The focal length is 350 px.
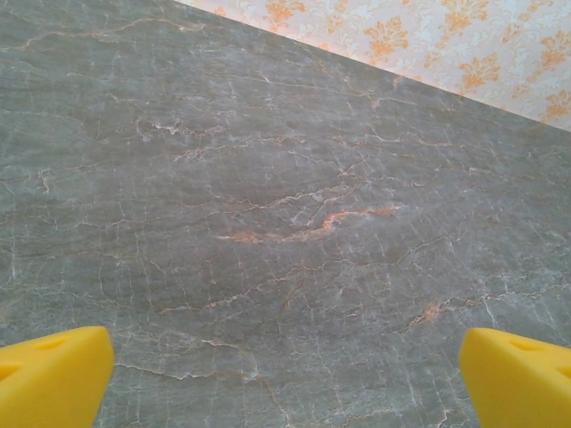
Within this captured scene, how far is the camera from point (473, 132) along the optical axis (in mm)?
458

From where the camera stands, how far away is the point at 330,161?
1.155 ft

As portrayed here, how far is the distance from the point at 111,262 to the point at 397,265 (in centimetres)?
22.8

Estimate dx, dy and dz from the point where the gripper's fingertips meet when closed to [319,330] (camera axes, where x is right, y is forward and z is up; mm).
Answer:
(27, 161, -49)

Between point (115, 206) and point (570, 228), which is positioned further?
point (570, 228)

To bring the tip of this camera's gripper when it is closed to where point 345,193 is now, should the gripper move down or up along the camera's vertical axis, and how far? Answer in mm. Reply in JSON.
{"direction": "up", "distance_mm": 55}

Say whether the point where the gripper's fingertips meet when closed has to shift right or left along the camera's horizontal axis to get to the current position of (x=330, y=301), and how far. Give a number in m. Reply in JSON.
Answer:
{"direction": "right", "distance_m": 0.037}

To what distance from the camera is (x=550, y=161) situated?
47.3 centimetres

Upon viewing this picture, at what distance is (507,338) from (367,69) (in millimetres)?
453

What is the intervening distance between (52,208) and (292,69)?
0.301 metres

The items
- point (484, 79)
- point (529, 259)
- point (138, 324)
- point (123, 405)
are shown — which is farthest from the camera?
point (484, 79)

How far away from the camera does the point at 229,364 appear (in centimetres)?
22.5

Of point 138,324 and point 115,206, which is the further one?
point 115,206

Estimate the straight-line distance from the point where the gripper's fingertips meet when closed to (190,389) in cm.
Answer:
14.9

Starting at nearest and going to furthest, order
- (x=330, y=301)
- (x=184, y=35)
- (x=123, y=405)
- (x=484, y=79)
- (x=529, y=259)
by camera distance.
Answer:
(x=123, y=405), (x=330, y=301), (x=529, y=259), (x=184, y=35), (x=484, y=79)

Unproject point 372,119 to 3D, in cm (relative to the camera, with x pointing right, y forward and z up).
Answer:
(10.7, 41.1, 11.1)

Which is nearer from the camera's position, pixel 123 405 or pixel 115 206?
pixel 123 405

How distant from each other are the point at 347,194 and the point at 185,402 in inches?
8.61

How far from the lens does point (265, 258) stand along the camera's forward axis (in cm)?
27.4

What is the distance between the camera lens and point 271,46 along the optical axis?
17.10 inches

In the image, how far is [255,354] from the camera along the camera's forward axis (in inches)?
9.17

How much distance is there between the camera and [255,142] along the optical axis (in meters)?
0.338

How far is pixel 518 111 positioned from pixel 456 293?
14.56 inches

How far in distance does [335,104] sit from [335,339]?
0.874 ft

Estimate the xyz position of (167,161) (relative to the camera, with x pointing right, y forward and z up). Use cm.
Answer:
(-9.6, 29.7, 4.5)

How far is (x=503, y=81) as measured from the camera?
0.487 meters

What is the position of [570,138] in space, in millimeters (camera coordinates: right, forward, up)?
(437, 526, 115)
